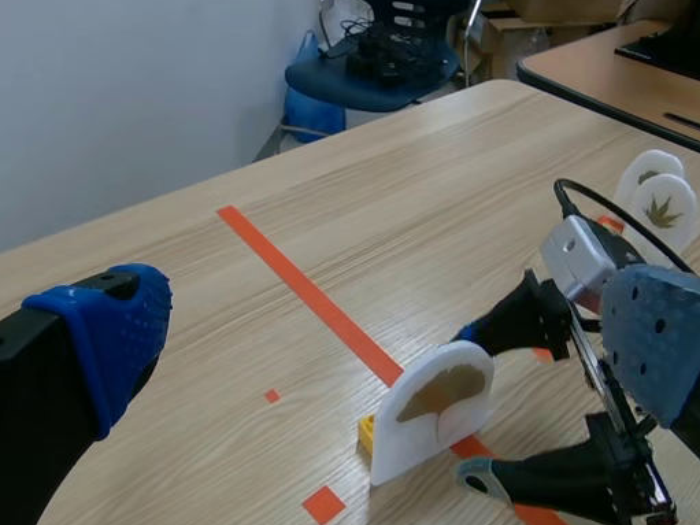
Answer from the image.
* **the point at (x=137, y=363) depth:** 0.105 m
* **depth at the point at (x=343, y=317):** 0.455 m
* **more distant: the point at (x=4, y=484) or the point at (x=511, y=251):** the point at (x=511, y=251)
* **the point at (x=677, y=499) camera distance:** 0.338 m
* **Euclidean the point at (x=343, y=317)–the point at (x=677, y=499):** 0.264 m
* **the point at (x=354, y=66) ↔ the point at (x=223, y=56) distance:** 0.409 m
